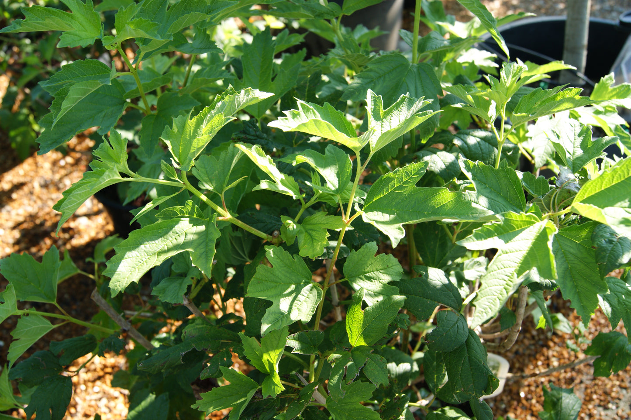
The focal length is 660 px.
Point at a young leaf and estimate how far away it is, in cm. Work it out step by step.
Position in the image: (413, 202)
Edges: (364, 201), (490, 211)
Apparent size = sqrt((490 - 364)^2 + (211 - 201)^2) = 126 px
Actual size: about 11.7 cm
Distance = focal length * actual size / apparent size = 660 * 11.7 / 126 = 61.3 cm
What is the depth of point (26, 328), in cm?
76.9
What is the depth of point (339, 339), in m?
0.682
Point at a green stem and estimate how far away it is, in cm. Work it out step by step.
Position in the image: (334, 258)
Edges: (309, 380), (358, 154)
Apparent size = sqrt((358 - 309)^2 + (380 - 154)^2) = 231 px
Actual size: about 22.8 cm
Distance = focal length * actual size / apparent size = 660 * 22.8 / 231 = 65.1 cm
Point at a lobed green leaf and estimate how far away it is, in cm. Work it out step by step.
Position in the image: (284, 289)
Edges: (276, 246), (291, 323)
Apparent size = sqrt((291 - 276)^2 + (323 - 246)^2) = 78 px
Actual size: about 7.4 cm
Distance = focal length * actual size / apparent size = 660 * 7.4 / 78 = 62.6 cm
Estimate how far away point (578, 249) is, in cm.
58.4
